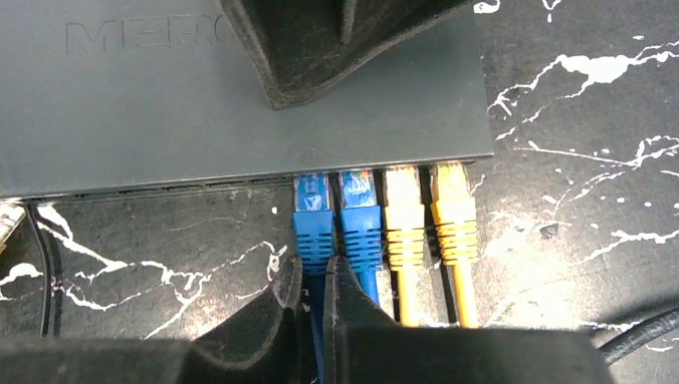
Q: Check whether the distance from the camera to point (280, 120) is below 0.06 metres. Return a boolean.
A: False
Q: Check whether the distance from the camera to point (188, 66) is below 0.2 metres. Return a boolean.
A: True
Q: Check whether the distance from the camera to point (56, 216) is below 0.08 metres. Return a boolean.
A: False
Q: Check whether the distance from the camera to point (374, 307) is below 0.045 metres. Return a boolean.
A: False
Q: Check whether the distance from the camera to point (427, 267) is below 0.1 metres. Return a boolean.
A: False
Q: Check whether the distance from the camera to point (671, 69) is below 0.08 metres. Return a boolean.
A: False
